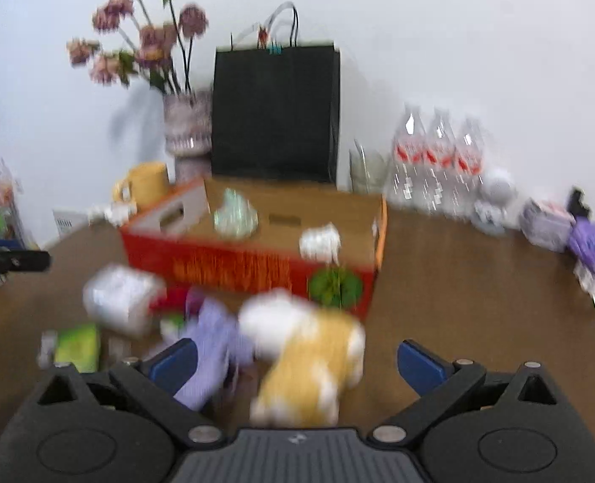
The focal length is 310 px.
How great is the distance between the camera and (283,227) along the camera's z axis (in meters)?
0.54

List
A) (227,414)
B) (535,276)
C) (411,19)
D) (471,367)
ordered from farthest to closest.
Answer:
1. (411,19)
2. (535,276)
3. (227,414)
4. (471,367)

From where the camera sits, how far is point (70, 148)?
93.5 centimetres

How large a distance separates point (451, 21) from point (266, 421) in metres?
0.73

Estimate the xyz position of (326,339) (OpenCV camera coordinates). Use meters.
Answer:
(0.022, 0.074, 0.231)

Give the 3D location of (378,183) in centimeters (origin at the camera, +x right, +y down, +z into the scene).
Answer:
(16.7, -12.4, 63.4)

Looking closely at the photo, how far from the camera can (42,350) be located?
251mm

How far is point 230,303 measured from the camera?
35.3 cm

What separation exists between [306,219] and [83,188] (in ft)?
3.17

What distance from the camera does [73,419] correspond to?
47 mm

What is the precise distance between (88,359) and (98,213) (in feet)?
1.44

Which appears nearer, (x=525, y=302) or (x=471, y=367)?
(x=471, y=367)

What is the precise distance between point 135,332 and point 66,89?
3.617 feet

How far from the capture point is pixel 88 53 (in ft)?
1.69

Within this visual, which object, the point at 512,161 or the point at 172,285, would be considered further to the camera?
the point at 512,161

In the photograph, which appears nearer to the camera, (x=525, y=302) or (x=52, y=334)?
(x=52, y=334)

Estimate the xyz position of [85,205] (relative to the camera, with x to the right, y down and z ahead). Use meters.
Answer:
(-0.832, -0.158, 1.028)

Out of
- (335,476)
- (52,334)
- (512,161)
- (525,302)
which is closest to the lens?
(335,476)

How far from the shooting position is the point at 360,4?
20.31 inches

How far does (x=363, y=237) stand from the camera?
50.8cm

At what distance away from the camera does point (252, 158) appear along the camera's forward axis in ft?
2.05

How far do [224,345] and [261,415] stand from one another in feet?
0.24

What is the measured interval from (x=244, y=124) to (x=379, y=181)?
0.30 metres
